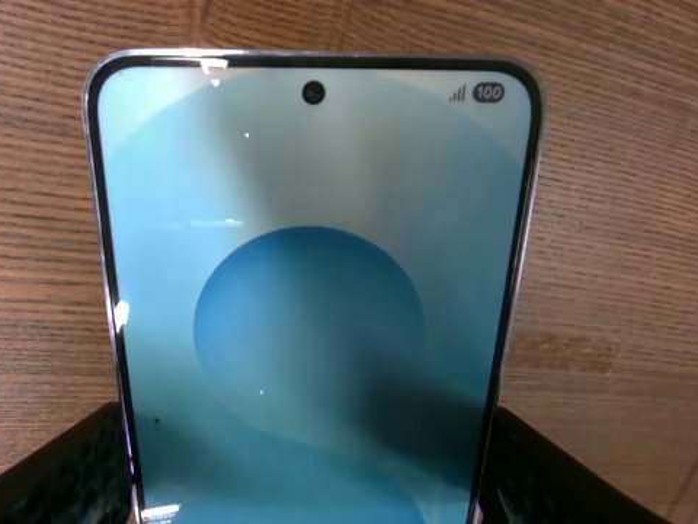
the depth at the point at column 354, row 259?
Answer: 82 mm
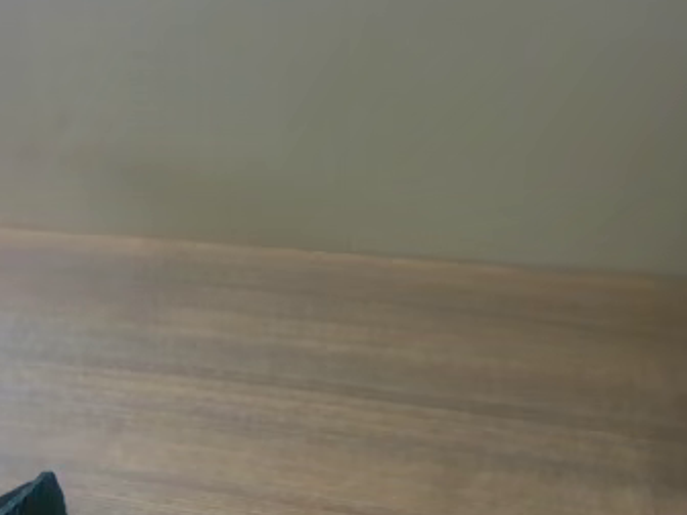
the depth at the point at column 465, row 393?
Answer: 434 mm
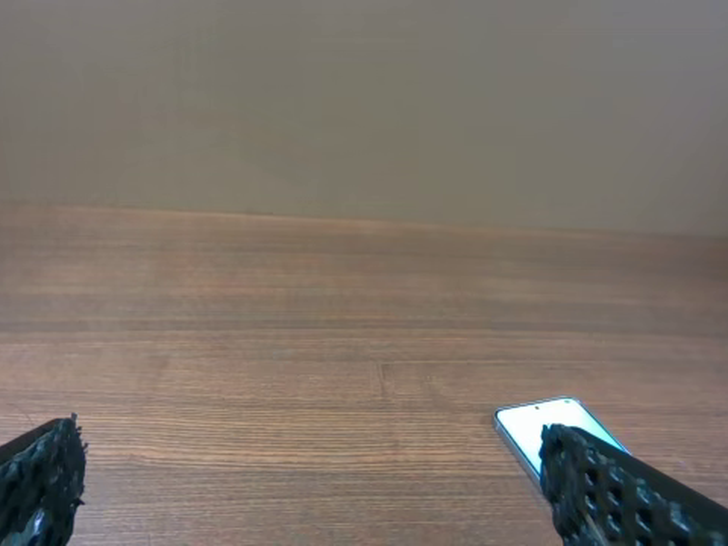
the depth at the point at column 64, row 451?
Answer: 84 mm
